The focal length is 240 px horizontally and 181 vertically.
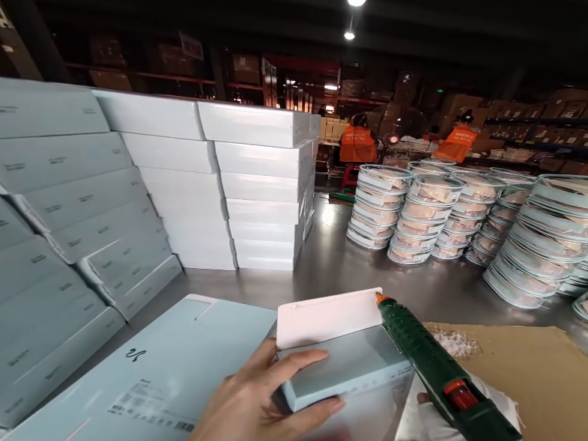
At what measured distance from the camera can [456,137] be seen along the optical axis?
2.905m

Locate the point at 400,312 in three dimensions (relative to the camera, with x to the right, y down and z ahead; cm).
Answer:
(11.1, 12.9, 22.7)

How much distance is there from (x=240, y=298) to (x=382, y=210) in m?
0.518

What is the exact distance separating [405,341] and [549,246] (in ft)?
1.502

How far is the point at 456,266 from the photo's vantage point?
0.654 m

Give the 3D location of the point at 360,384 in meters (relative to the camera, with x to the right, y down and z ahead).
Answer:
(0.060, 0.203, 0.202)

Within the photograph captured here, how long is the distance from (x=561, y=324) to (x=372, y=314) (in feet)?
2.152

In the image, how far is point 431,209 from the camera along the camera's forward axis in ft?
1.763

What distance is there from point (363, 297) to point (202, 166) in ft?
1.262

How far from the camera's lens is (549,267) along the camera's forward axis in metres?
0.391

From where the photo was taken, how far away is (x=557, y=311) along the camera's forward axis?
1.592ft

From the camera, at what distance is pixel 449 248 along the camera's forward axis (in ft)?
2.128

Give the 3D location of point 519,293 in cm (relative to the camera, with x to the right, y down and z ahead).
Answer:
(54.2, 23.5, 46.0)

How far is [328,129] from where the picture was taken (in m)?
3.844

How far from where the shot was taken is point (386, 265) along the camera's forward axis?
2.388 ft

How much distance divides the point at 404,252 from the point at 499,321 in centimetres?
32.2

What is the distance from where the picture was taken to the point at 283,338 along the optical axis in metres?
0.245
